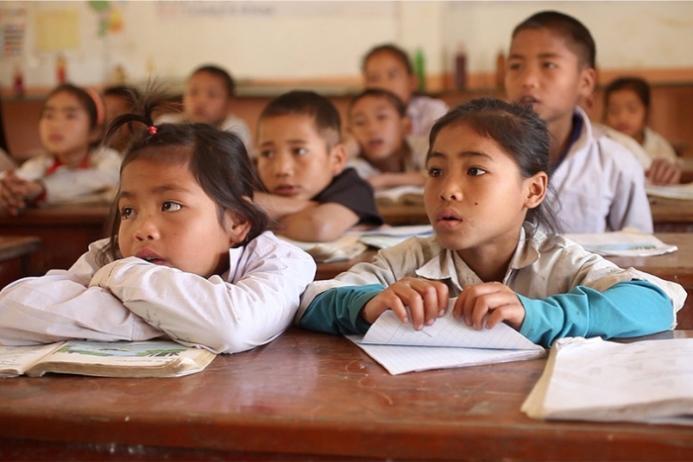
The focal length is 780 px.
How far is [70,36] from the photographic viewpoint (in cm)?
596

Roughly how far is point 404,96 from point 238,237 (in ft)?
10.4

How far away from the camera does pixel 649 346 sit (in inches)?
40.5

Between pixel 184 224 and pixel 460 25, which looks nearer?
pixel 184 224

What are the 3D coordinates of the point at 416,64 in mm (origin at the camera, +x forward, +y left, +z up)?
(5570, -501, 1194)

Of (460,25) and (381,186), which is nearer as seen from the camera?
(381,186)

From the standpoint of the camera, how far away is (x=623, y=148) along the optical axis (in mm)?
2518

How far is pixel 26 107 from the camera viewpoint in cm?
619

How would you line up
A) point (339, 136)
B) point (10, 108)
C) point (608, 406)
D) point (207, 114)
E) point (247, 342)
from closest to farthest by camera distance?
point (608, 406) → point (247, 342) → point (339, 136) → point (207, 114) → point (10, 108)

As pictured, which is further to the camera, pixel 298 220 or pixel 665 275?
pixel 298 220

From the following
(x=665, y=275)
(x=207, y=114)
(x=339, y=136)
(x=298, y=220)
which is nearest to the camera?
(x=665, y=275)

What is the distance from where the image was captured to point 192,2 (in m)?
5.79

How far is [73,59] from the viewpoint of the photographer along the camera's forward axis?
5.98 metres

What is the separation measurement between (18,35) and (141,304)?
558cm

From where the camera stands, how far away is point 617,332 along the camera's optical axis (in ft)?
3.70

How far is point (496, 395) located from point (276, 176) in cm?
163

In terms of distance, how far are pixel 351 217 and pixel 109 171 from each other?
1608 mm

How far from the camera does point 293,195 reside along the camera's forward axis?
246 cm

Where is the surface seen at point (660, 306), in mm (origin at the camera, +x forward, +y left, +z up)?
(1185, -480, -115)

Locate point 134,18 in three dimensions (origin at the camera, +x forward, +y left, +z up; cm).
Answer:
(585, 160, 160)

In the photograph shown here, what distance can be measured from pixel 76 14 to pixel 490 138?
17.6 ft

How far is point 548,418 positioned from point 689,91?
212 inches

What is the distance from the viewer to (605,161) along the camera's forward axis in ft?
7.97
